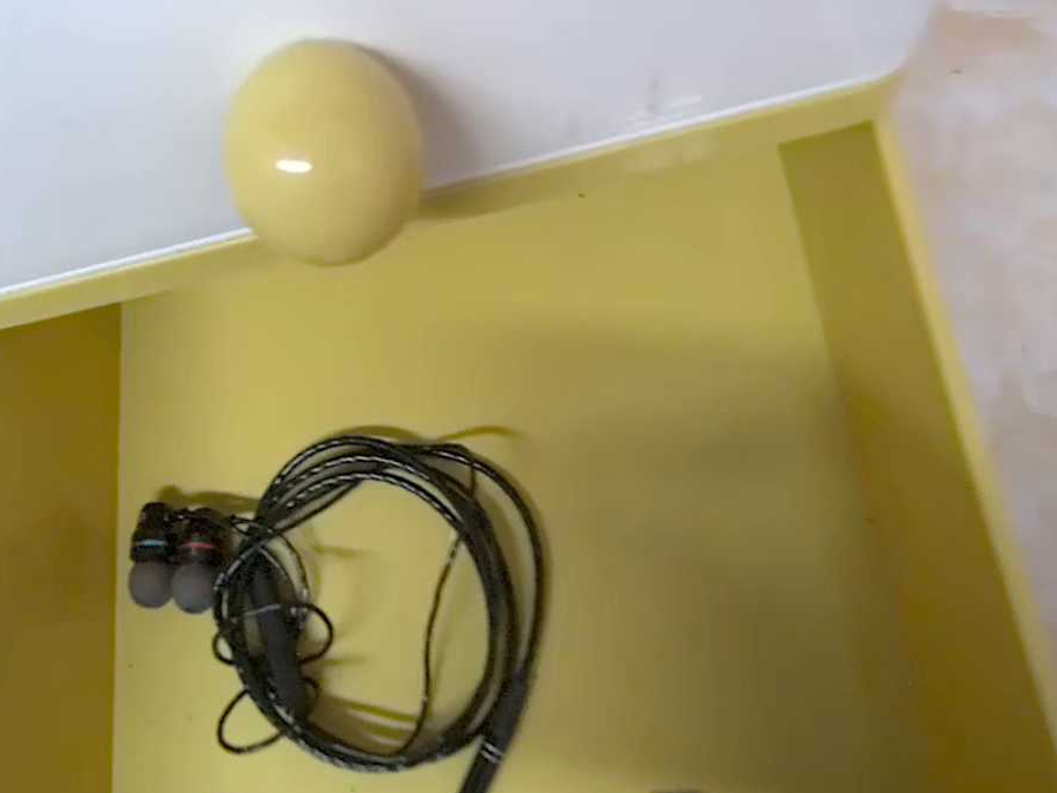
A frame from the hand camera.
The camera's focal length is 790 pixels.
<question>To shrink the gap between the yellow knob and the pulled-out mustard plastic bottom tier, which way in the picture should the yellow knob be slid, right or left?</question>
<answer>Right.</answer>
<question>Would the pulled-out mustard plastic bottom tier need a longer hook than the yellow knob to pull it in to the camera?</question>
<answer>Yes.</answer>
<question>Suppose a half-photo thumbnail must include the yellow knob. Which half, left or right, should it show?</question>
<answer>Left.</answer>
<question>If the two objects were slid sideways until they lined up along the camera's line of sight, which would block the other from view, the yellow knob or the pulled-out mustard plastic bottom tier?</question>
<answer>The yellow knob.</answer>
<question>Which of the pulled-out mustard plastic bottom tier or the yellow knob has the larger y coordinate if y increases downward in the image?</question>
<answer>The pulled-out mustard plastic bottom tier.</answer>
